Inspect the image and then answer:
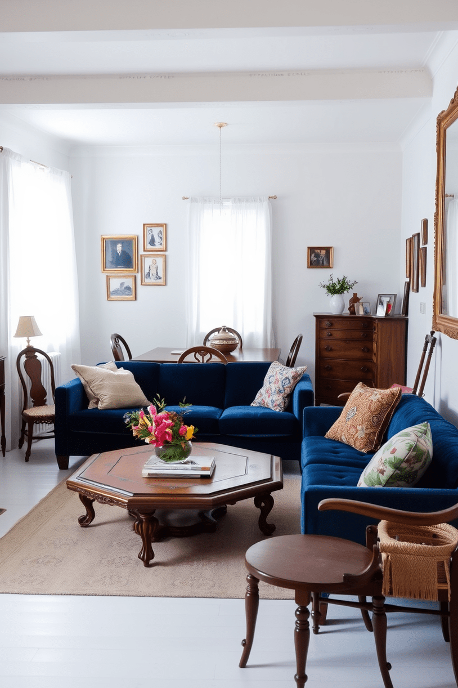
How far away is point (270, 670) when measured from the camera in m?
2.50

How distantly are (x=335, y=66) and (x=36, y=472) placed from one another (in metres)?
4.01

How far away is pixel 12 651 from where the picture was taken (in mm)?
2642

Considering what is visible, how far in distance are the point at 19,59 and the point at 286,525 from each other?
385 centimetres

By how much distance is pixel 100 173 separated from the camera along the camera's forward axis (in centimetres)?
778

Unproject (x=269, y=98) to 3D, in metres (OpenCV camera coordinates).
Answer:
(0.32, -1.95, 4.99)

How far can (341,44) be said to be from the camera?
14.2 feet

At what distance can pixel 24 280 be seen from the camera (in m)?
6.36

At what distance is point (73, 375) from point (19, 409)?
4.27ft

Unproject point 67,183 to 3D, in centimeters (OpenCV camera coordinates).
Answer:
(-189, -188, 740)

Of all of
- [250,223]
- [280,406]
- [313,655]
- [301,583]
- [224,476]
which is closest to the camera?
[301,583]

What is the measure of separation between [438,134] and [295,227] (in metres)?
3.33

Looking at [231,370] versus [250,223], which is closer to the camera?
[231,370]

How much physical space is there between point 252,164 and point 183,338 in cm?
227

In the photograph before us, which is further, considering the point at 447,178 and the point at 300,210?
the point at 300,210

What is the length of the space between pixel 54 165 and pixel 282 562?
242 inches

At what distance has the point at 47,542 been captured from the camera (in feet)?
12.4

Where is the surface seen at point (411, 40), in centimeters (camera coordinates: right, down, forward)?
(124, -207, 429)

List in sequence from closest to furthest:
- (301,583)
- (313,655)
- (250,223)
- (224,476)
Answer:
(301,583) → (313,655) → (224,476) → (250,223)

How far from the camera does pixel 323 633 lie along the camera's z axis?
9.19 feet

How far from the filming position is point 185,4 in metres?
3.58

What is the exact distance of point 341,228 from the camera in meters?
7.62

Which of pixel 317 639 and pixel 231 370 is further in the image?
pixel 231 370
